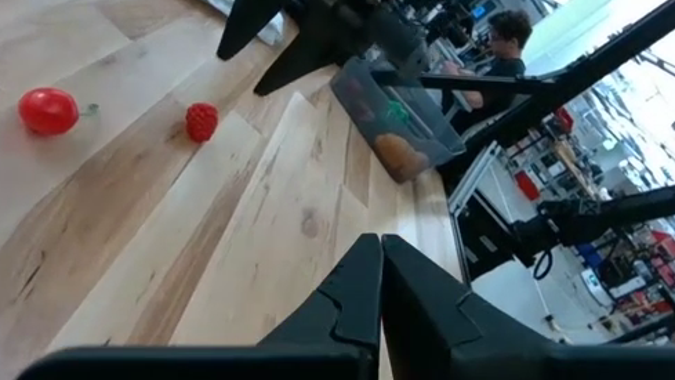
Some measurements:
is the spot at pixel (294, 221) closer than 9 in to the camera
No.
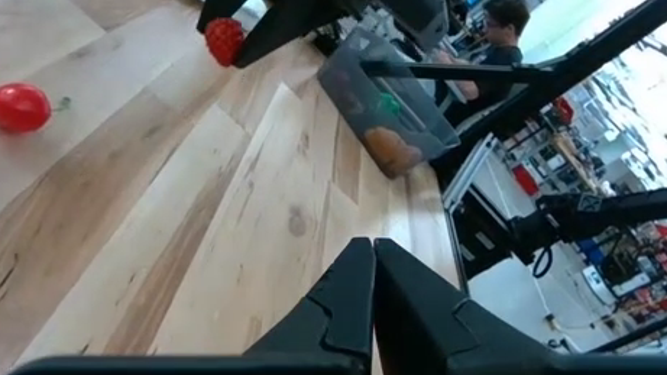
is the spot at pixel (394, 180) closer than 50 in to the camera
Yes.
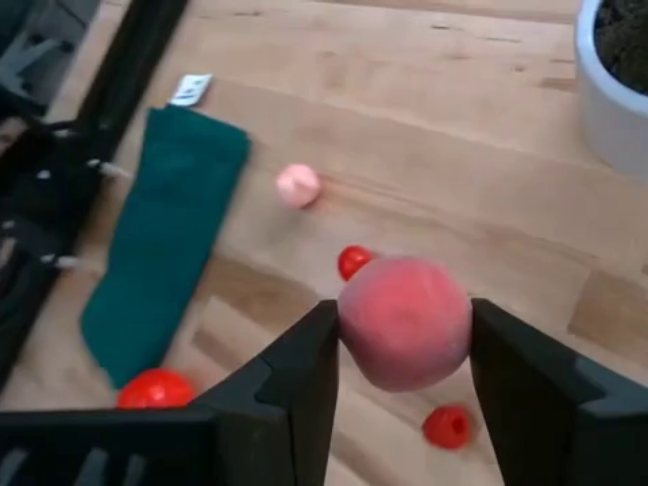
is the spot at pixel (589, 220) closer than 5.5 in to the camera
No.
